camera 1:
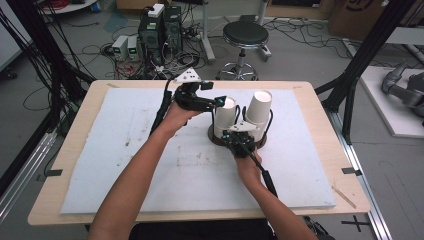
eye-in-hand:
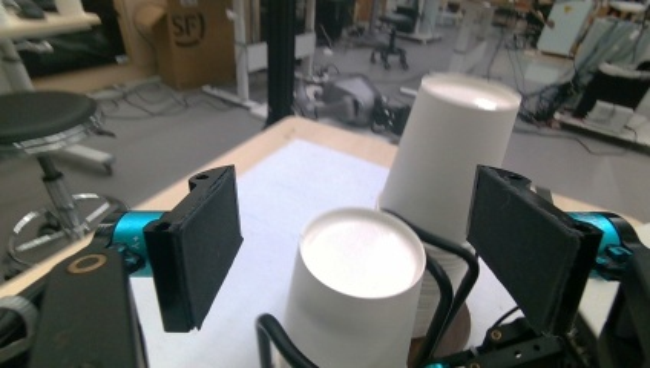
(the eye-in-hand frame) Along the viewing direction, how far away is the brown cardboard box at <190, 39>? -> Roughly 2.20 m
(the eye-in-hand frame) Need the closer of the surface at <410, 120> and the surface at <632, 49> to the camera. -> The surface at <410, 120>
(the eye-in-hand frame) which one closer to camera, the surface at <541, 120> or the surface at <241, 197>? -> The surface at <241, 197>
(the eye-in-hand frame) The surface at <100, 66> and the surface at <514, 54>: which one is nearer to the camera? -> The surface at <100, 66>
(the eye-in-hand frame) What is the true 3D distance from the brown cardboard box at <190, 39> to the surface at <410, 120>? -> Roughly 2.40 m
